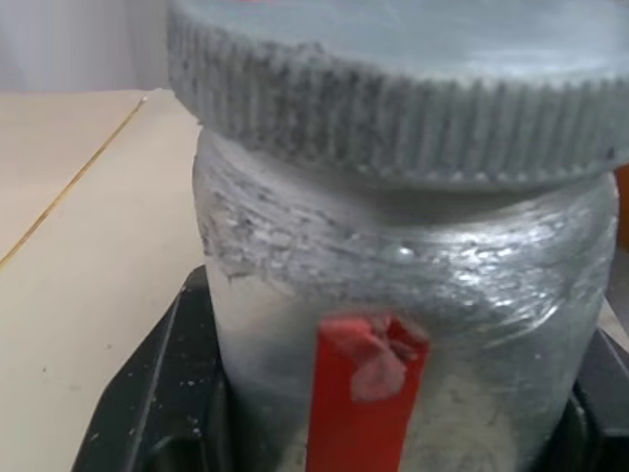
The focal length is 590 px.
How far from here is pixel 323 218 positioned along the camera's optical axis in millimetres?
53

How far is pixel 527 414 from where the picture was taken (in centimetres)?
6.0

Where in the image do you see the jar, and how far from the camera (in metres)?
(408, 277), 0.053 metres

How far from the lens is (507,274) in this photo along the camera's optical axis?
5.4cm

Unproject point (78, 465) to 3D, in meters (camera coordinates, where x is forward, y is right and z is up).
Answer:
(0.057, -0.023, -0.023)

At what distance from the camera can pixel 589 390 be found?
0.064 metres

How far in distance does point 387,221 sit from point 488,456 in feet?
0.094

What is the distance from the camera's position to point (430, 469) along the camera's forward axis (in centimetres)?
6.1

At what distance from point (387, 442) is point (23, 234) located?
416 millimetres

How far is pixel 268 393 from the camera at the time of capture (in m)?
0.060

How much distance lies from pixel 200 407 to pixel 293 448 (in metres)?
0.011

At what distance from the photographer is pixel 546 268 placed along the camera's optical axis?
0.181 feet

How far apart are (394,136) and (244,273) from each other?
0.020m

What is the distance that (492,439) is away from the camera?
0.061 m

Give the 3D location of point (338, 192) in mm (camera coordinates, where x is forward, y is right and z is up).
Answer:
(52, 2, 4)
